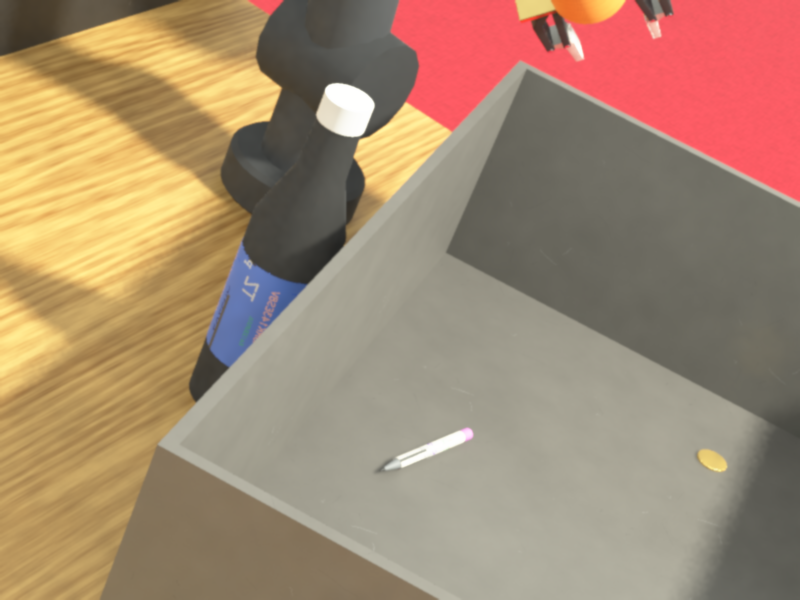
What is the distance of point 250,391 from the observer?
3.586 ft

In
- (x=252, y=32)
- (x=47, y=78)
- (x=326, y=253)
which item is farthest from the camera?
(x=252, y=32)

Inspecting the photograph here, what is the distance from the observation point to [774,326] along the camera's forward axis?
1498 mm

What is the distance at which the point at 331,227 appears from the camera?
1235mm

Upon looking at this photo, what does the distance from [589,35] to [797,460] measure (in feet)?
8.874

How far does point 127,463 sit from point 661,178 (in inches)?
18.50

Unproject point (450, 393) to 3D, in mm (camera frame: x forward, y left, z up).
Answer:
(1413, -35, -65)

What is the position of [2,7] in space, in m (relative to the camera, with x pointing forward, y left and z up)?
(1.541, 0.300, 0.221)

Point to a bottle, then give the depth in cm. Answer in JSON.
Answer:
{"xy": [287, 236], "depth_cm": 123.0}

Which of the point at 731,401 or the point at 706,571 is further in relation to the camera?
the point at 731,401

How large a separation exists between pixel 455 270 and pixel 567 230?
9.2 centimetres

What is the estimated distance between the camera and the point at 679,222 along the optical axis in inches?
58.66

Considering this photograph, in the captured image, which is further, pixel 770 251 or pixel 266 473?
pixel 770 251

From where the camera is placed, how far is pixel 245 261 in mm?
1252

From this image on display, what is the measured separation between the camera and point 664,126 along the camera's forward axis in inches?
153.34

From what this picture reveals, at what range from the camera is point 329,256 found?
4.078 feet

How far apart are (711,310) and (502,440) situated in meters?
0.220

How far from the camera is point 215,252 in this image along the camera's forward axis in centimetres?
145.9
